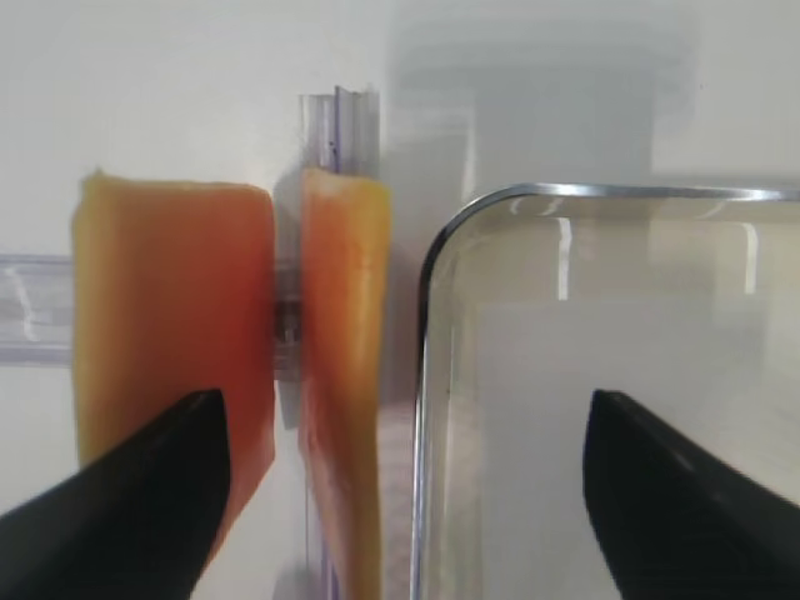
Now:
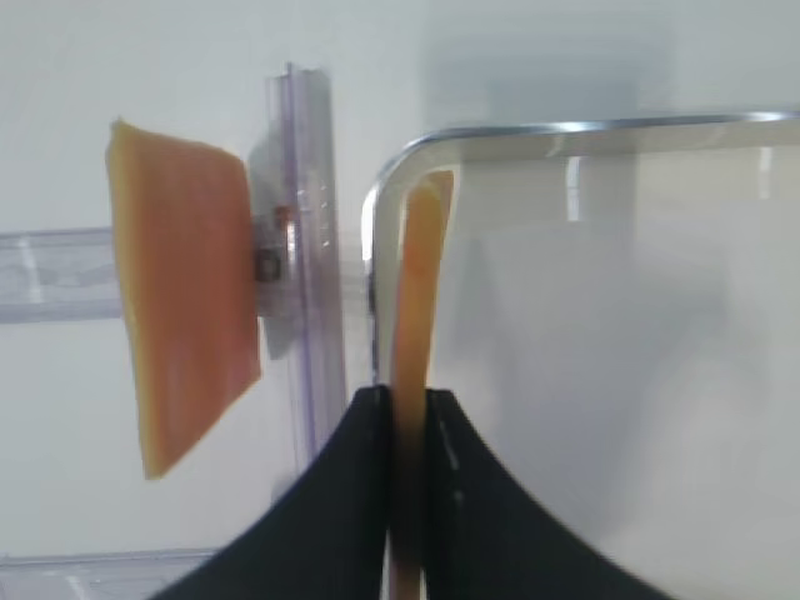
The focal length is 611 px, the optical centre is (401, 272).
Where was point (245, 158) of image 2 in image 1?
[271, 188]
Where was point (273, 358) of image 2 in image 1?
[287, 427]
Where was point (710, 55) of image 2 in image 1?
out of view
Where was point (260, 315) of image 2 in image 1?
[277, 379]
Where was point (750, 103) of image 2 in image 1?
out of view
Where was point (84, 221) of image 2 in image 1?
[66, 251]
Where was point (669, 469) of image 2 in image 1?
hidden
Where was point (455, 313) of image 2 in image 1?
[511, 386]
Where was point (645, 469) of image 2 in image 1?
hidden
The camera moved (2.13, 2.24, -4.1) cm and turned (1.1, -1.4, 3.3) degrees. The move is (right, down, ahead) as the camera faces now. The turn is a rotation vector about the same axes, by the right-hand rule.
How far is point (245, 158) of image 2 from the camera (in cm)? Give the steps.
Same point in image 1: (271, 188)
Lens distortion: small
Without the rotation = (271, 188) rotated by (-1.1, 1.4, -3.3) degrees = (283, 207)
Parallax in y = 207 - 158 = 49 px
Pixels from centre = 207 - 272 = -65 px
Depth = (focal length × move down - pixels from centre × move ahead) / parallax = (611 × 2.24 - (-65) × (-4.1)) / 49 = (1368.64 - 266.5) / 49 = 1102.14 / 49 = 22.5 cm
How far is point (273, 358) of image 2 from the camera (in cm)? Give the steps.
Same point in image 1: (287, 427)
Lens distortion: small
Without the rotation = (287, 427) rotated by (-1.1, 1.4, -3.3) degrees = (311, 445)
Parallax in y = 445 - 358 = 87 px
Pixels from centre = 445 - 272 = 173 px
Depth = (focal length × move down - pixels from centre × move ahead) / parallax = (611 × 2.24 - 173 × (-4.1)) / 87 = (1368.64 - (-709.3)) / 87 = 2077.94 / 87 = 23.9 cm
